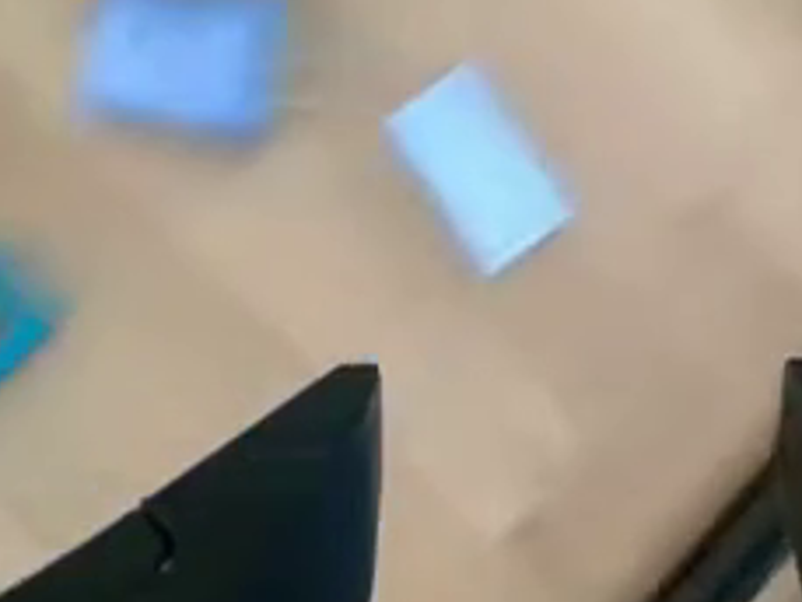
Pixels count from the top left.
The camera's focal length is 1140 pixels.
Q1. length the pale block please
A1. Roughly 6 centimeters at its longest.

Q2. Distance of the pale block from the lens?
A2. That's 37 centimeters.

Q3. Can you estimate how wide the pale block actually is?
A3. About 4 centimeters, judging by the image.

